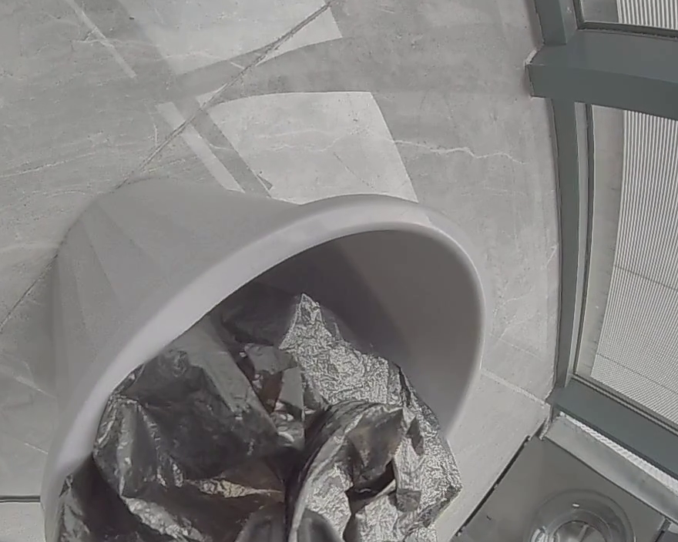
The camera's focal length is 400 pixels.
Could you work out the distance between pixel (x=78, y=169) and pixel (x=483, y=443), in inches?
It comes to 51.0 inches.
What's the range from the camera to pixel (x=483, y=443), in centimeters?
I'd estimate 118.3 centimeters.
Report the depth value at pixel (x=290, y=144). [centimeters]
Somewhere near 37.8 centimeters.
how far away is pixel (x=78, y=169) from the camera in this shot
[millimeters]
Somewhere near 258 millimeters.
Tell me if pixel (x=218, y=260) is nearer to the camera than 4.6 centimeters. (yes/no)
No.
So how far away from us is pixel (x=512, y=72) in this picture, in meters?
About 0.604 meters from the camera.
